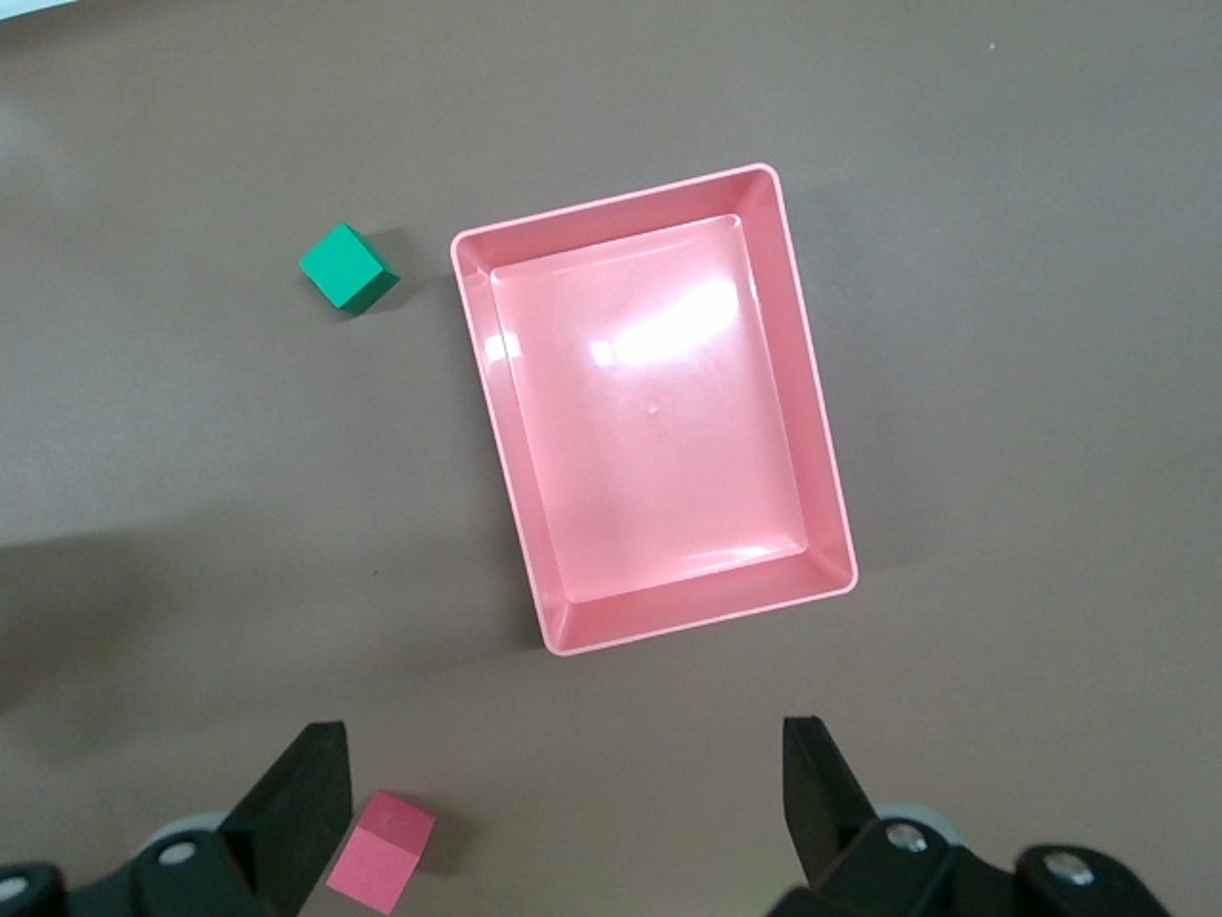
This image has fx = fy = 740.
Q: Which is larger in real life: the pink tray at pixel 638,319 or the green cube at pixel 346,266?
A: The pink tray
Q: I need the image direction: is the green cube at pixel 346,266 up or down from the pink cube at pixel 379,858 in this shot?
A: Up
Q: Given the pink tray at pixel 638,319, is the green cube at pixel 346,266 left or right of it in the image?
A: Left
